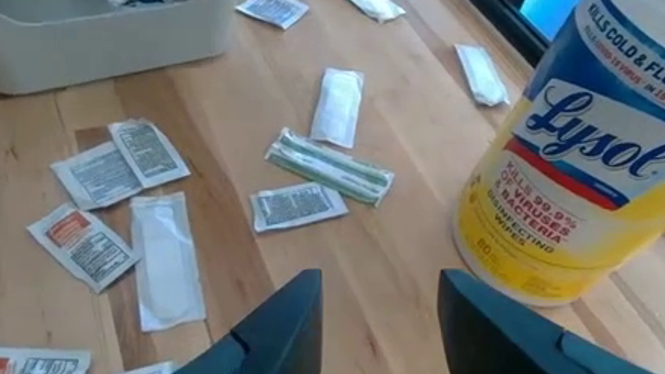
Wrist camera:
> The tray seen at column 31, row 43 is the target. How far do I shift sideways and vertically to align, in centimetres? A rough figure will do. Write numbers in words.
left: twenty-one centimetres; up: four centimetres
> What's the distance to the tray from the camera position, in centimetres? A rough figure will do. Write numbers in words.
thirty-one centimetres
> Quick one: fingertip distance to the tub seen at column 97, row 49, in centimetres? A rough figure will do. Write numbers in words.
thirty-one centimetres
